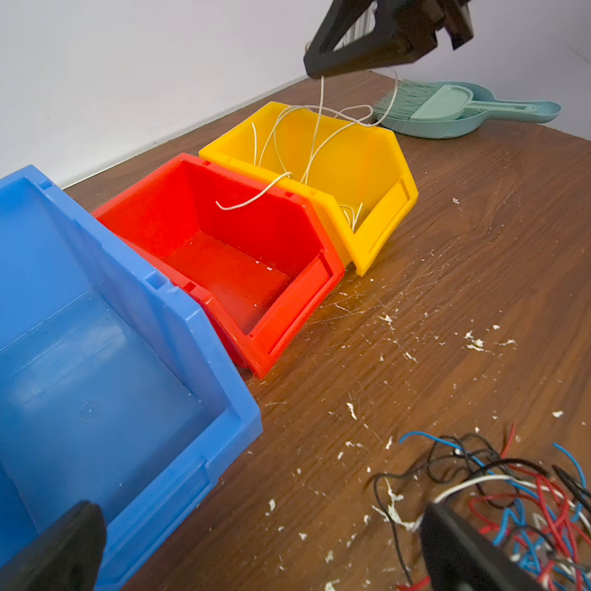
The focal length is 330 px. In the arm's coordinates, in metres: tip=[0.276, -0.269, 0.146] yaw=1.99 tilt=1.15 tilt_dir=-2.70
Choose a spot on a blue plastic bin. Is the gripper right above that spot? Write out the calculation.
Blue plastic bin: pixel (39, 359)
Spot straight below the gripper: (269, 561)
Error right in the picture ≈ -0.195 m
Error up in the picture ≈ 0.138 m
Picture right, in the arm's axes = (cos(yaw), sin(yaw)) = (cos(1.99), sin(1.99)) = (-0.407, 0.913)
Picture up, in the arm's axes = (-sin(yaw), cos(yaw)) = (-0.913, -0.407)
Move = error right × picture right + error up × picture up = -0.195 × (-0.407, 0.913) + 0.138 × (-0.913, -0.407) = (-0.047, -0.234) m
Target = tip + move = (0.276, -0.269) + (-0.047, -0.234) = (0.229, -0.503) m
Distance to move = √((-0.047)² + (-0.234)²) = 0.239 m
Lined up (within 0.02 m)? 0.239 ≥ 0.02, so no
